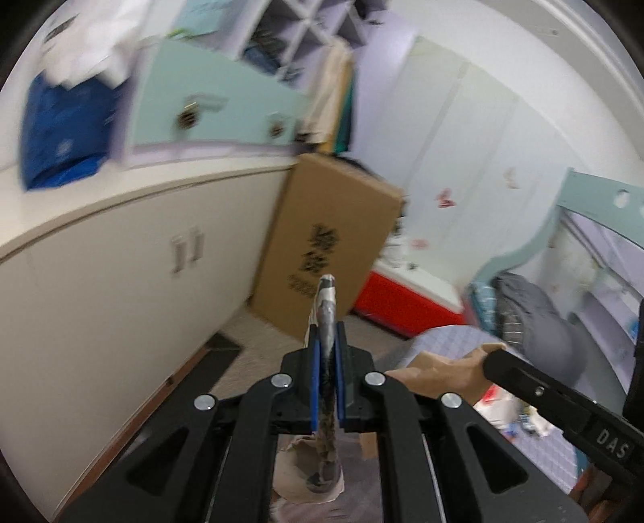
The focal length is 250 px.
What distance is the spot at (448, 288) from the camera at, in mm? 1528 millimetres
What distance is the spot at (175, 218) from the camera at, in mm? 476 millimetres
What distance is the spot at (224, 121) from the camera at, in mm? 562 millimetres
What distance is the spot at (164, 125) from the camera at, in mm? 393 millimetres
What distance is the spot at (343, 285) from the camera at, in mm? 1053 millimetres
